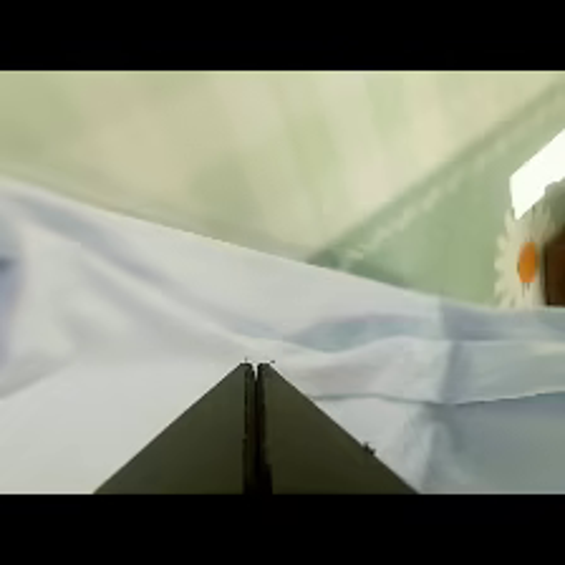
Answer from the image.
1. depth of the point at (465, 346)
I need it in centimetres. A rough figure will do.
Roughly 52 centimetres.
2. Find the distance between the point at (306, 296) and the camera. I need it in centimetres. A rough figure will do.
It's roughly 40 centimetres from the lens.
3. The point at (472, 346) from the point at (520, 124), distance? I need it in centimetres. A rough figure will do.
I'd say 20 centimetres.
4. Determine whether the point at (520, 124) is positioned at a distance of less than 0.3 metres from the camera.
no
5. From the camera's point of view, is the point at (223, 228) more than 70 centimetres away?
no
